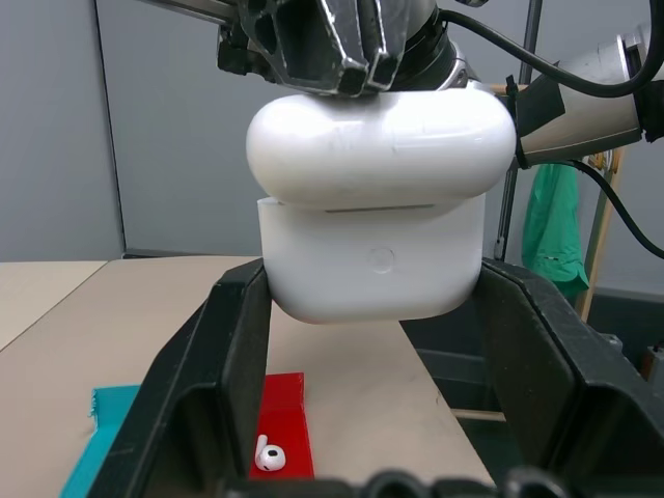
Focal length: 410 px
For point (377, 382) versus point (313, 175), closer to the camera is point (313, 175).
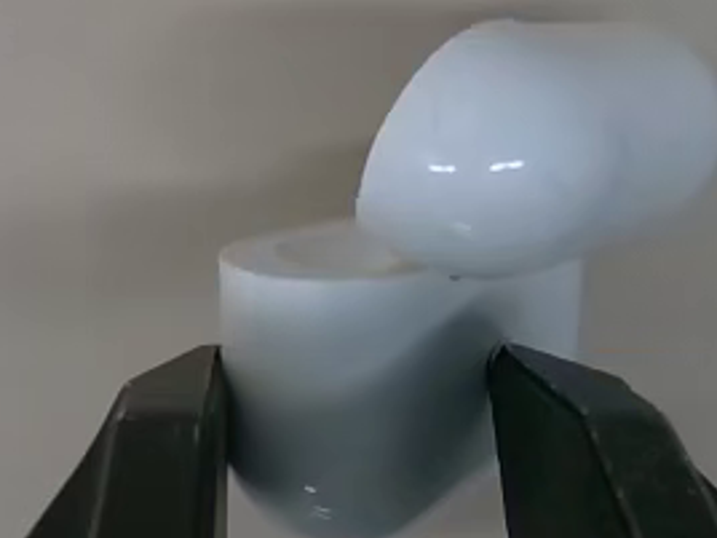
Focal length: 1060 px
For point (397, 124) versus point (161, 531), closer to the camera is point (161, 531).
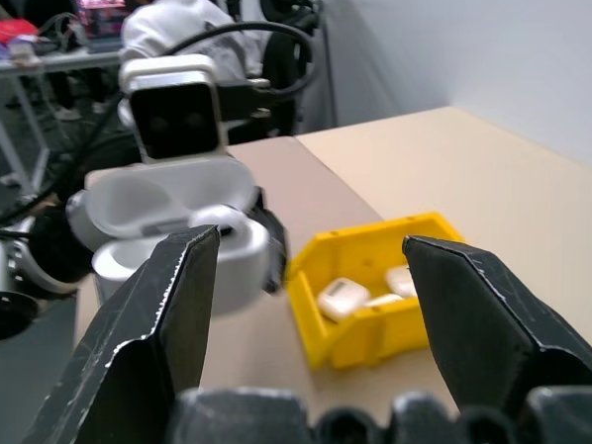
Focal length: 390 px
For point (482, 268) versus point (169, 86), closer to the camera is point (482, 268).
